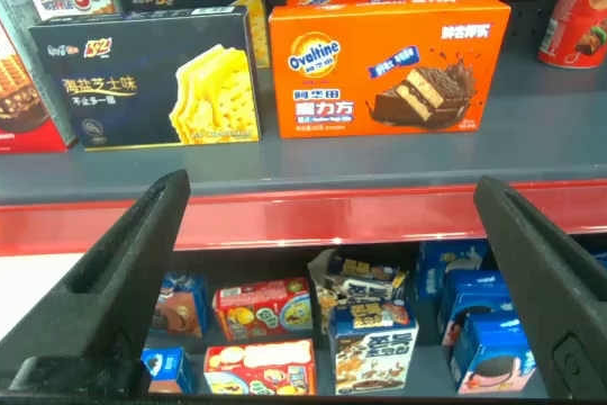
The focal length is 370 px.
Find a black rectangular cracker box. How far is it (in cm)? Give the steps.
Pixel: (151, 71)
Opposite edges: (56, 85), (251, 73)
Apparent span = sqrt((251 - 56)^2 + (85 - 73)^2) = 195 px
Actual span: about 15.4 cm
Depth = focal length * actual span / apparent span = 370 * 15.4 / 195 = 29.2 cm
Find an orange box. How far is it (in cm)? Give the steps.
Pixel: (383, 65)
Opposite edges: (273, 72), (495, 63)
Apparent span = sqrt((495 - 273)^2 + (72 - 63)^2) = 222 px
Actual span: about 16.5 cm
Depth = focal length * actual span / apparent span = 370 * 16.5 / 222 = 27.5 cm
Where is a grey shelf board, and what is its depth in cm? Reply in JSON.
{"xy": [570, 127], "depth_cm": 32.1}
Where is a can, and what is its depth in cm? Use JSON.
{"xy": [586, 20], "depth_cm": 38.5}
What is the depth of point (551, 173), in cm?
26.7
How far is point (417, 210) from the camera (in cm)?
26.2
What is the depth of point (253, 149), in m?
0.30
